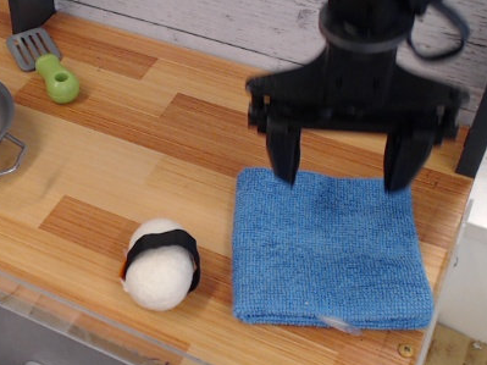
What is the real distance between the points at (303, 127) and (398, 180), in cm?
5.8
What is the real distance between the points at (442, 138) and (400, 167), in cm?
2.5
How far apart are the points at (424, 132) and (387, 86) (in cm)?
3.5
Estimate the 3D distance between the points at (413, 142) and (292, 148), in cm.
5.9
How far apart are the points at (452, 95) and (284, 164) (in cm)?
8.9
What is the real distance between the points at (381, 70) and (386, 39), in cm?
2.2
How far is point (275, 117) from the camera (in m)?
0.372
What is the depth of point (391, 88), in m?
0.358
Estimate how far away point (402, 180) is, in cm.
38.5
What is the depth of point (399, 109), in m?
0.352
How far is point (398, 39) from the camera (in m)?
0.314
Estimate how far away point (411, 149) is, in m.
0.365
